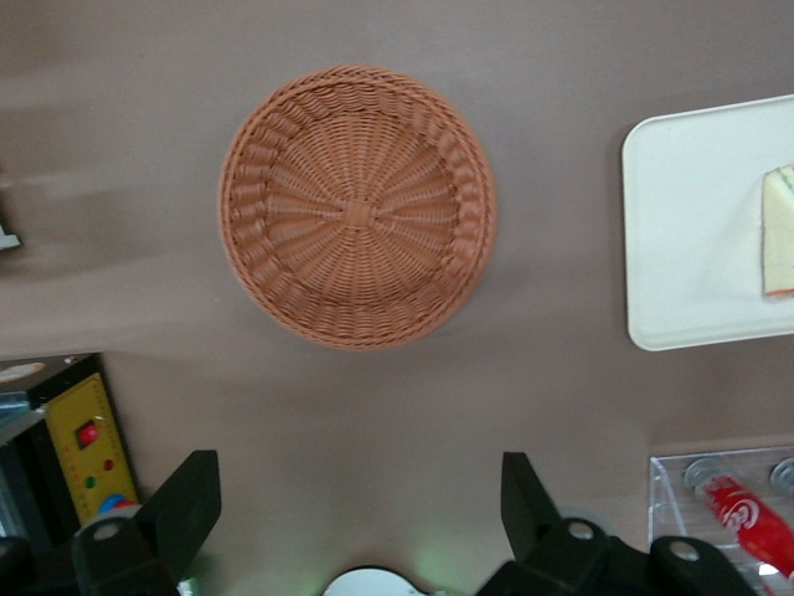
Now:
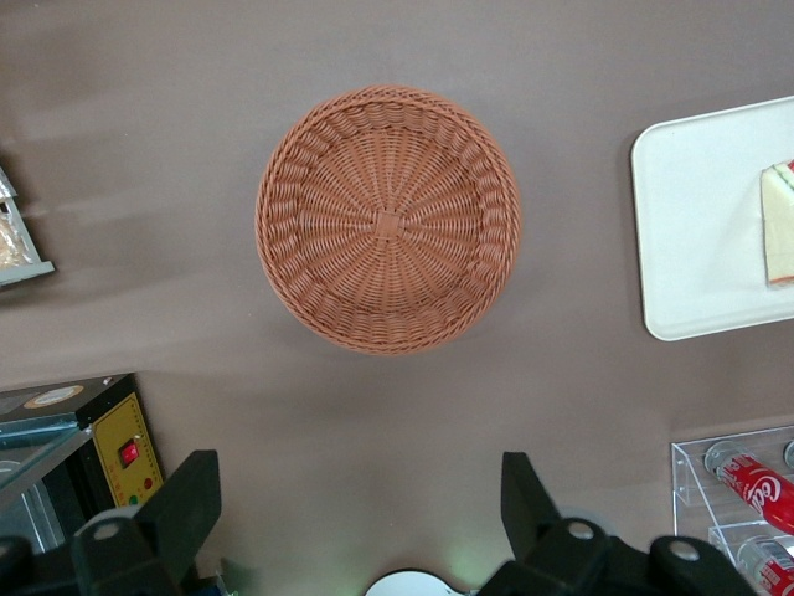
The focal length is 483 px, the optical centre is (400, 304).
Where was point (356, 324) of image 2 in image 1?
[322, 316]
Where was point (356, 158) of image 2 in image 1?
[327, 141]
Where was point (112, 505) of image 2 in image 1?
[64, 487]
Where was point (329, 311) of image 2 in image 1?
[294, 300]
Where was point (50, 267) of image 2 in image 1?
[15, 241]
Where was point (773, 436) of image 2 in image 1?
[760, 456]
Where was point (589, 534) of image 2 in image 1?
on the gripper
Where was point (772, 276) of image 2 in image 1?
[768, 288]
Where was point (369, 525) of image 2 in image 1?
[333, 520]
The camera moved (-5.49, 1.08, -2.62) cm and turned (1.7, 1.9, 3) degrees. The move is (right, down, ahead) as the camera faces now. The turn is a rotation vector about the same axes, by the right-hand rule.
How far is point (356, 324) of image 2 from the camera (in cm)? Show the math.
Match in image 1: (322, 316)
Lens distortion: small
With the camera's turn undone = (322, 316) rotated by (-1.7, -1.9, -3) degrees = (306, 335)
Shift in x = 306 - 356 = -50 px
Pixels from centre = 306 - 400 = -94 px
Depth = (focal length * move right - pixels from centre * move ahead) / shift = (483 * (-5.49) - (-94) * (-2.62)) / (-50) = (-2651.67 - 246.28) / (-50) = -2897.95 / (-50) = 58.0 cm
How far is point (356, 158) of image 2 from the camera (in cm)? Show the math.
Match in image 1: (327, 141)
Lens distortion: small
With the camera's turn undone = (327, 141) rotated by (-1.7, -1.9, -3) degrees = (303, 160)
Shift in x = 303 - 356 = -53 px
Pixels from centre = 303 - 400 = -97 px
Depth = (focal length * move right - pixels from centre * move ahead) / shift = (483 * (-5.49) - (-97) * (-2.62)) / (-53) = (-2651.67 - 254.14) / (-53) = -2905.81 / (-53) = 54.8 cm
